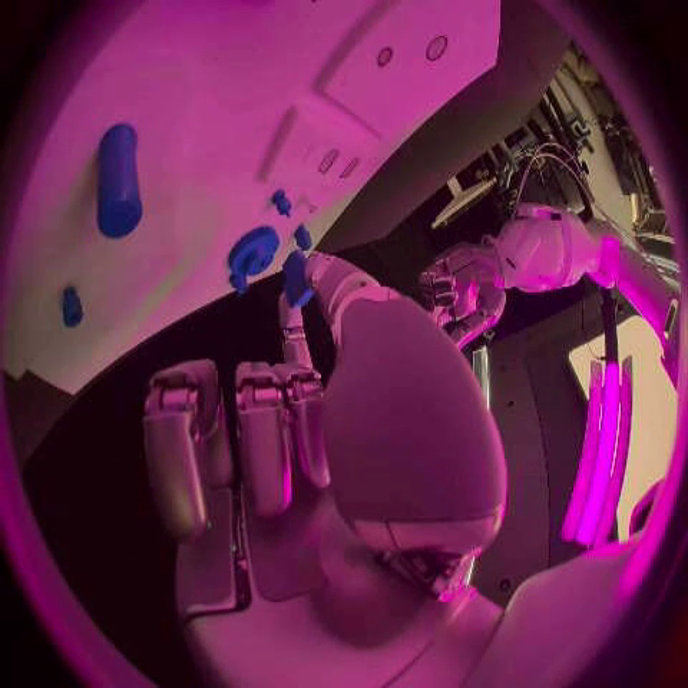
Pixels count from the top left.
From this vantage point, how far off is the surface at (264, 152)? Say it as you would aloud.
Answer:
ten centimetres
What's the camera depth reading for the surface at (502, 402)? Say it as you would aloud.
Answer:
one hundred fifty-eight centimetres
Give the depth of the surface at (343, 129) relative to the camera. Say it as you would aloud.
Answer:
twelve centimetres
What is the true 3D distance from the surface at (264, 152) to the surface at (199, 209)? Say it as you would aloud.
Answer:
five centimetres
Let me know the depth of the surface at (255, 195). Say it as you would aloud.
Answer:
thirteen centimetres
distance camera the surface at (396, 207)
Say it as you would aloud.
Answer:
forty-one centimetres
